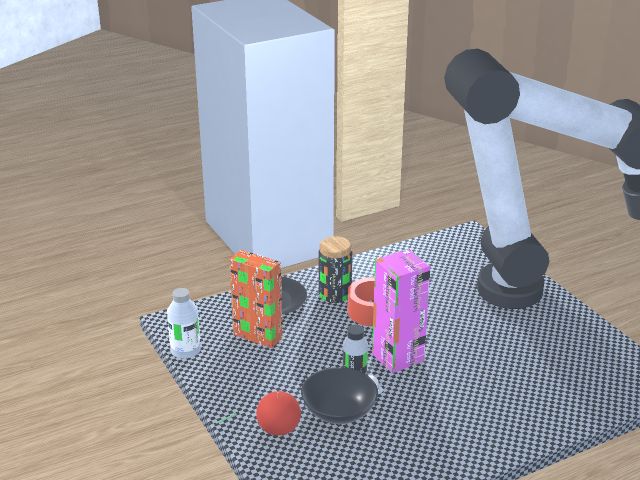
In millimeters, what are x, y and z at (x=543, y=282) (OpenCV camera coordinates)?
(451, 86, 2056)

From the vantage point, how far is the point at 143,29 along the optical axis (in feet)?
17.79

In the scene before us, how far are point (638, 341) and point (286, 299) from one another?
5.085 ft

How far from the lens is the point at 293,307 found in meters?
2.02

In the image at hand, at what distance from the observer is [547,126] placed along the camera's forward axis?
1.88 metres

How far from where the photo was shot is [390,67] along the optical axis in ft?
11.73

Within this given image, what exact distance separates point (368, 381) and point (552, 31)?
2.69 m

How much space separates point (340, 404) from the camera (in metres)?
1.78

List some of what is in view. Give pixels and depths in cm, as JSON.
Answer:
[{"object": "box", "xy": [256, 298], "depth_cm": 188.1}]

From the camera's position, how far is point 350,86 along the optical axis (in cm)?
353.2

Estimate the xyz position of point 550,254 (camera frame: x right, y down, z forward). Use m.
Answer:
(0.816, 0.051, 3.607)

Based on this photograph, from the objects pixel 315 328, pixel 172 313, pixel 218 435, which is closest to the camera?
pixel 218 435

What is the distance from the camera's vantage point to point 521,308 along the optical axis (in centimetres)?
203.2

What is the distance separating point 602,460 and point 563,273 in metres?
0.92

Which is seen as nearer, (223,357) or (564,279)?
(223,357)

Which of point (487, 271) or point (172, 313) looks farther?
point (487, 271)

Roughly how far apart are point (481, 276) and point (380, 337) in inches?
12.59

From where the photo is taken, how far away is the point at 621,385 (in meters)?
1.83
